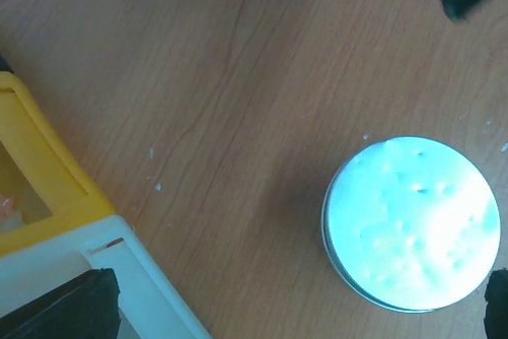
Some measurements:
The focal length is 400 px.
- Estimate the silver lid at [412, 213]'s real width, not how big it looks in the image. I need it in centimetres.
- 8.3 cm
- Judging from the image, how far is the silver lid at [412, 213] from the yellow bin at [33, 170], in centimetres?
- 20.3 cm
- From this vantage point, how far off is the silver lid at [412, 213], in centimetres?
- 18.7 cm
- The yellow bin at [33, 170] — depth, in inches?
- 8.6 in
